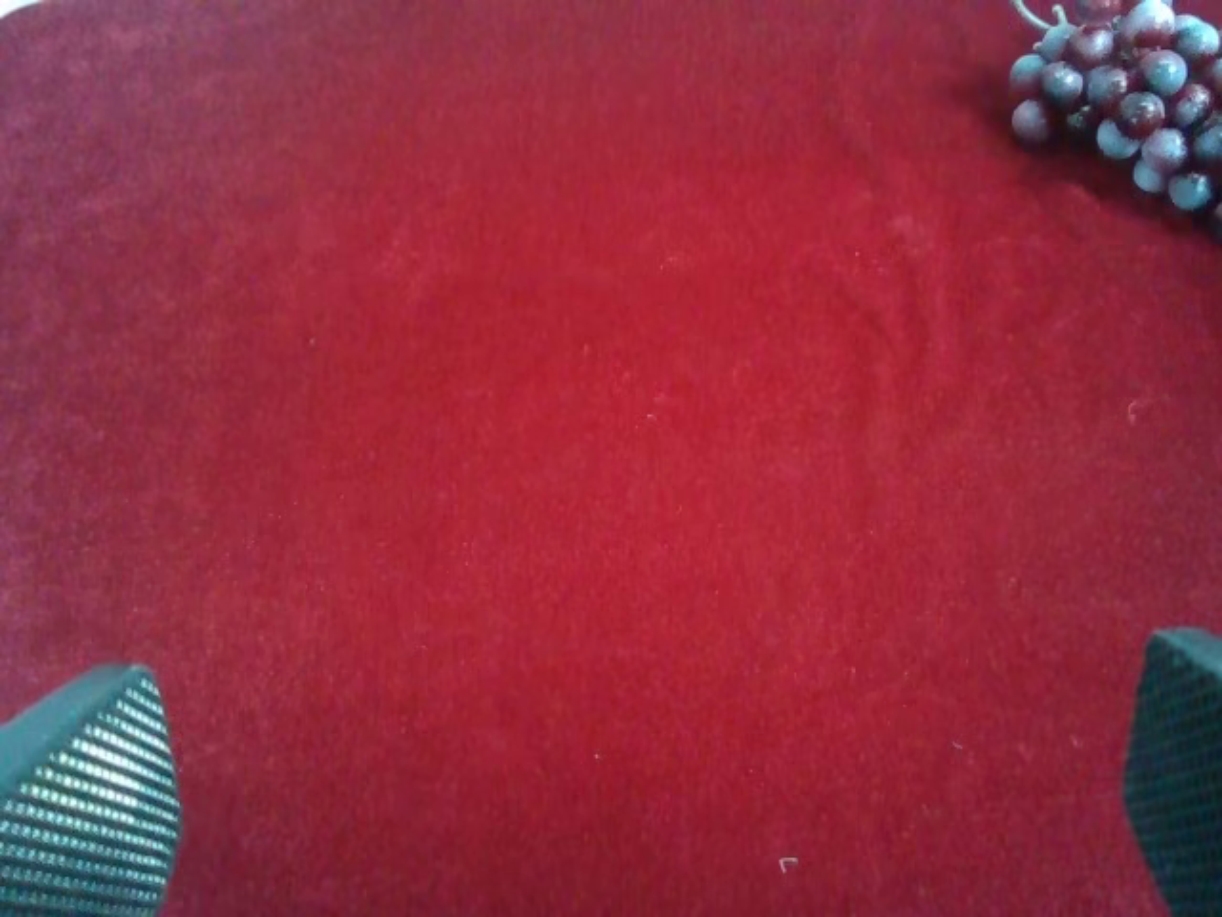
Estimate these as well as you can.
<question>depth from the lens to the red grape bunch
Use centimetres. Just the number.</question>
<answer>46.7</answer>
